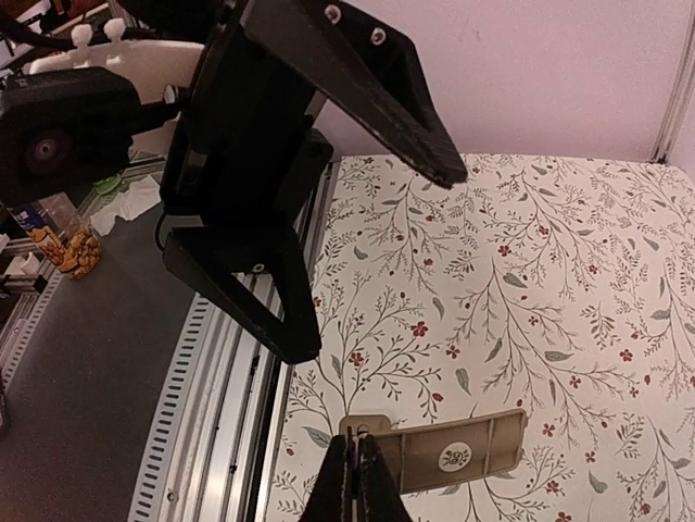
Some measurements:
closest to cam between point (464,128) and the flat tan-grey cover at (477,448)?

flat tan-grey cover at (477,448)

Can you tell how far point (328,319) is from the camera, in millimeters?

427

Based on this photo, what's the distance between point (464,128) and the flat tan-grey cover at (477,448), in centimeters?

64.1

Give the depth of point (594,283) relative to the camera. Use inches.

15.7

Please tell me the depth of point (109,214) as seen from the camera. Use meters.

0.643

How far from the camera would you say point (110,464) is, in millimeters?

321

